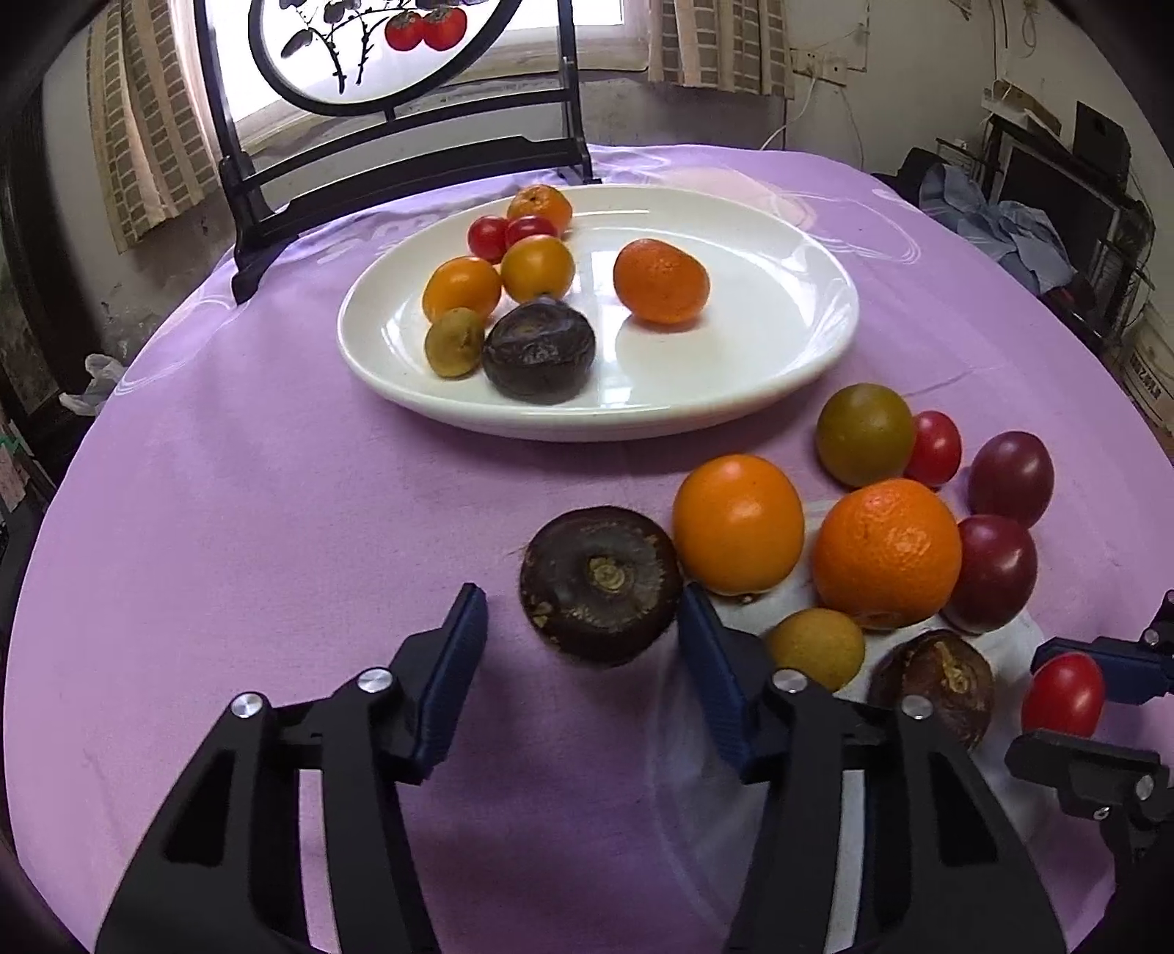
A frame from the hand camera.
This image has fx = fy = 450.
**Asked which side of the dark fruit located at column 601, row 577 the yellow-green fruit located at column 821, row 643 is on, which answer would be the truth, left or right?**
right

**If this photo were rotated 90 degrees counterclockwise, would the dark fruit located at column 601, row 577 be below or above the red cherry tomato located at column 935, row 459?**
below

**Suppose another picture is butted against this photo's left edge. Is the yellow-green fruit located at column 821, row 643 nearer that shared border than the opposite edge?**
no

